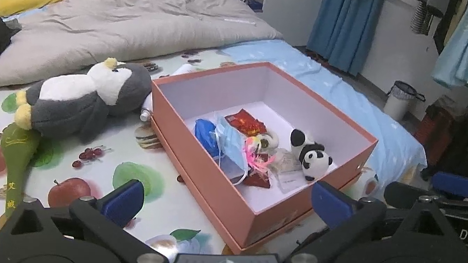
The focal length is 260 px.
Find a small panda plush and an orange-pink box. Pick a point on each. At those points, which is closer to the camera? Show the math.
Small panda plush: at (315, 160), depth ≈ 46.4 cm
Orange-pink box: at (247, 217), depth ≈ 29.7 cm
Compare the depths: 29.7 < 46.4
Answer: orange-pink box
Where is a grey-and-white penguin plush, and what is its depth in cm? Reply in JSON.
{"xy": [59, 106], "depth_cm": 42.0}
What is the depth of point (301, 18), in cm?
232.3
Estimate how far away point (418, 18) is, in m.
1.240
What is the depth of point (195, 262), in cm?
5.8
